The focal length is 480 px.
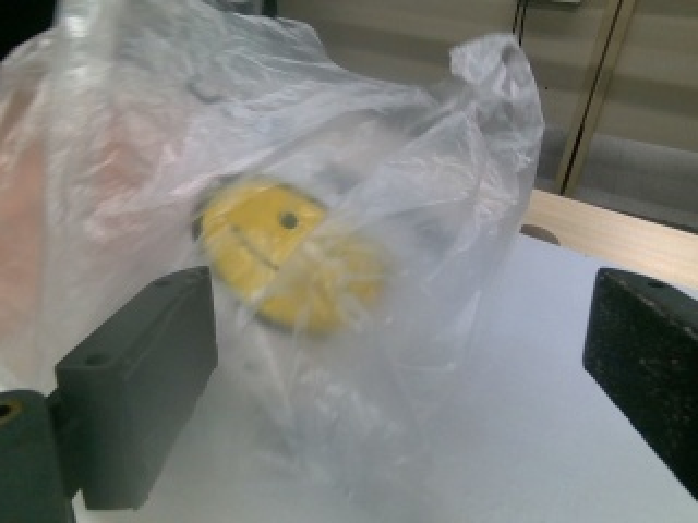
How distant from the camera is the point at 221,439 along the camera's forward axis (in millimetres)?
268

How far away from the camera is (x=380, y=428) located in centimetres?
26.2

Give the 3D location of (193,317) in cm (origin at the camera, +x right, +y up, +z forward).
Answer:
(-3.0, -1.1, 9.2)

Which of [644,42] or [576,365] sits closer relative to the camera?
[576,365]

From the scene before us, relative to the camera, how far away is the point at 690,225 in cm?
140.6

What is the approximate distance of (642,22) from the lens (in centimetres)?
116.3

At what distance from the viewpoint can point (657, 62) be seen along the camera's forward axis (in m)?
1.196

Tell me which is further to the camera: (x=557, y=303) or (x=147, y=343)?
(x=557, y=303)

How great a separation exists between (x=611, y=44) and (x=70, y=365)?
4.866 feet

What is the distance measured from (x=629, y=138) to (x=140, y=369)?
157.1 cm

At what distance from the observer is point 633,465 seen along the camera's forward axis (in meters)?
0.247

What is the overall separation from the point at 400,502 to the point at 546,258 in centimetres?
21.6

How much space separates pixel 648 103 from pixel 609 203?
0.338 metres

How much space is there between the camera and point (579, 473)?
0.246m

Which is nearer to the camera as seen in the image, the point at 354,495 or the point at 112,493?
the point at 112,493

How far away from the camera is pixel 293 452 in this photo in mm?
260

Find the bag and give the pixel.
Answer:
(256,240)

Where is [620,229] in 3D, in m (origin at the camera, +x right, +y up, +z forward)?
(0.244, 0.028, 0.419)
